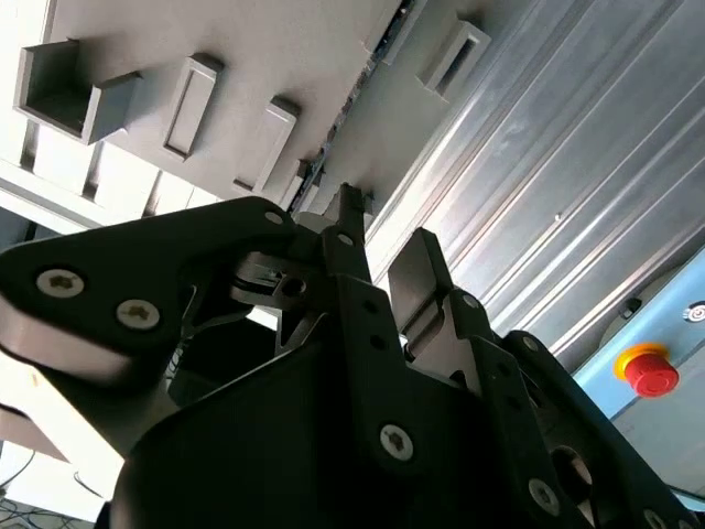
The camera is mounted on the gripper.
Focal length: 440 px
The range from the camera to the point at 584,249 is 318 millimeters.
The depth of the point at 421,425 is 73 millimeters.
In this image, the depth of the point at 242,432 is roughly 64 millimeters.
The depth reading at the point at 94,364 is 65 millimeters.
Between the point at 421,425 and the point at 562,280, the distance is 301 millimeters.
